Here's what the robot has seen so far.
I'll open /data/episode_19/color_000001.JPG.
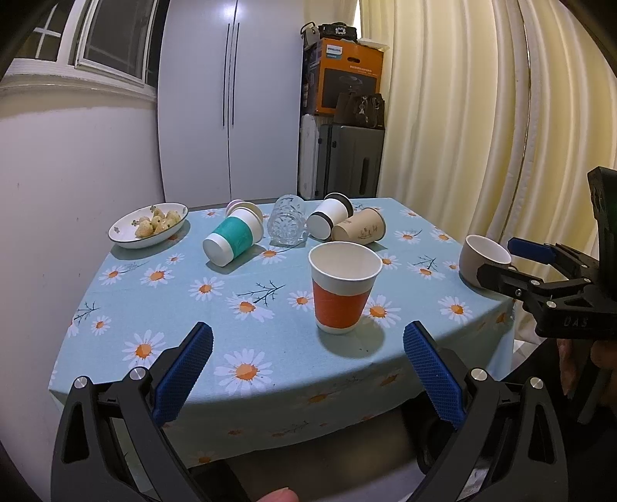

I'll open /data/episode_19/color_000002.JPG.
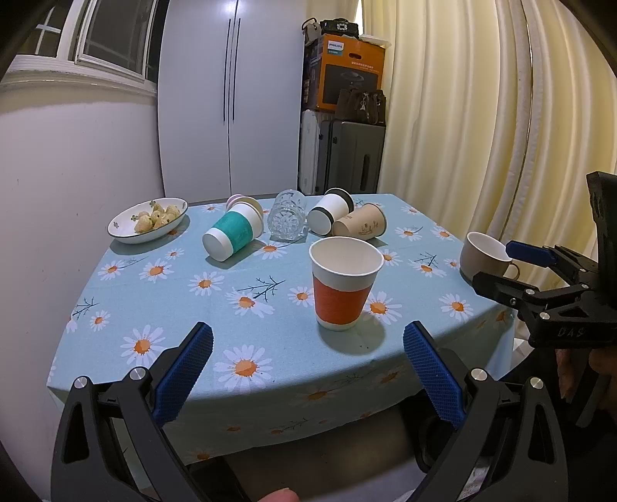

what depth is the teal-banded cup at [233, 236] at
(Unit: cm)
35.8cm.
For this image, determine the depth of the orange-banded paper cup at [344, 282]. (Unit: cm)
22.0cm.
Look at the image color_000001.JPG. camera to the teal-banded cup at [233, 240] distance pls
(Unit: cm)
36.1cm.
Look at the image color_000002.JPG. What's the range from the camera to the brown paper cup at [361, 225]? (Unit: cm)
40.8cm.
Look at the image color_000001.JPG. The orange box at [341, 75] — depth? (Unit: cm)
113.5cm.
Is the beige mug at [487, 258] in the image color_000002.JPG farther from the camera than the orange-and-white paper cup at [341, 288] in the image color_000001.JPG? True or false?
True.
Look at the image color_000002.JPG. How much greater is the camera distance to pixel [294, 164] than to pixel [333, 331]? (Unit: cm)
139.1cm.
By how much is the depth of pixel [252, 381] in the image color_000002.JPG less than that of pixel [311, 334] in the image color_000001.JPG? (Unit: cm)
6.5cm.
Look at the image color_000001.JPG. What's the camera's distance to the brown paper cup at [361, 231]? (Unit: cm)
41.1cm.
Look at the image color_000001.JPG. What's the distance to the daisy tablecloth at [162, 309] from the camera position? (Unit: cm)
27.9cm.
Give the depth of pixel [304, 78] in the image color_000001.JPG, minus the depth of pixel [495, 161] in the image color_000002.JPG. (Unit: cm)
67.0cm.
